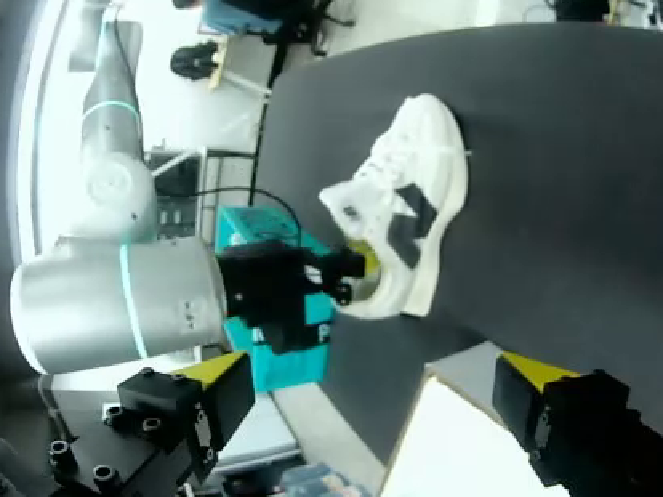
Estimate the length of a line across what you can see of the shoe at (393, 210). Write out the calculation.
Actual size ≈ 24.3 cm
Endpoints: (393, 121), (393, 316)
Apparent size = 316 - 121 = 195 px
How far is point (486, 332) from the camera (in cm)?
36.3
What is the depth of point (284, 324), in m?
0.302
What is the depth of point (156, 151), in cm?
227.0
